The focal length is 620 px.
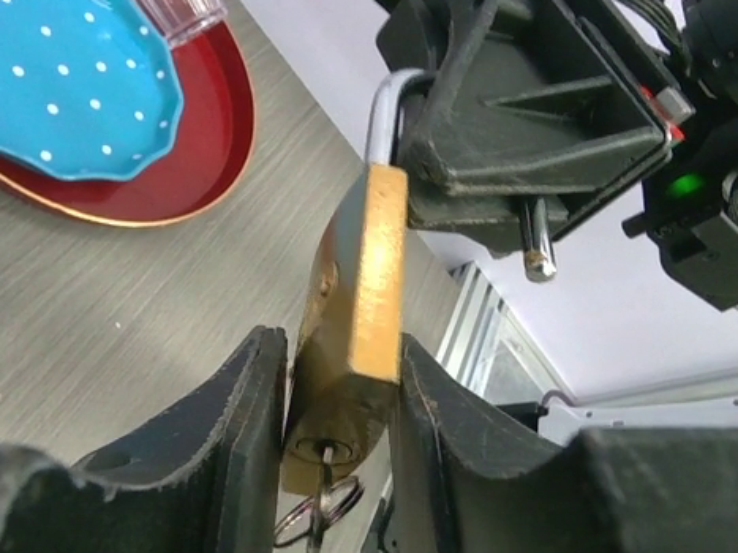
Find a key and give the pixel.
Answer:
(315,507)

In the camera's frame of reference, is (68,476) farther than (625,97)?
No

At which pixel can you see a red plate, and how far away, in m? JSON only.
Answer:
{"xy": [215, 119], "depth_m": 0.577}

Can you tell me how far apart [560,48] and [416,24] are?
5.2 centimetres

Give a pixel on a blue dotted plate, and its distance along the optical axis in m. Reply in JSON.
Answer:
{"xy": [40, 56], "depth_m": 0.449}

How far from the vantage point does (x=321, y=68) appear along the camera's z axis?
70.3 centimetres

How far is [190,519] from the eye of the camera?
5.8 cm

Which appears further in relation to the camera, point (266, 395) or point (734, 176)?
point (734, 176)

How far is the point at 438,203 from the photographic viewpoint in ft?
0.482

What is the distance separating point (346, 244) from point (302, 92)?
603 millimetres

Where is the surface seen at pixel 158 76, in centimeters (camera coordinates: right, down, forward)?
(-18.0, -17.1, 52.1)

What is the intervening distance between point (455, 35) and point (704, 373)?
0.798 metres

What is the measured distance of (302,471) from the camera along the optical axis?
0.446 ft

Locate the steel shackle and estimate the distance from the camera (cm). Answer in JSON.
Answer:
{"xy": [383, 119], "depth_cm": 15.1}

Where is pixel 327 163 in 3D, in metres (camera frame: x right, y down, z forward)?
(-0.046, -0.126, 0.690)

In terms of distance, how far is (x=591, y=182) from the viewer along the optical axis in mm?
175

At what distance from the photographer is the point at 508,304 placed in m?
0.881

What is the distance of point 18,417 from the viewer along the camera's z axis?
14.95 inches

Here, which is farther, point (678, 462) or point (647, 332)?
point (647, 332)

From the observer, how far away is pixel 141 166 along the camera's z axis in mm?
471

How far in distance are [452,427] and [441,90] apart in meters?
0.093
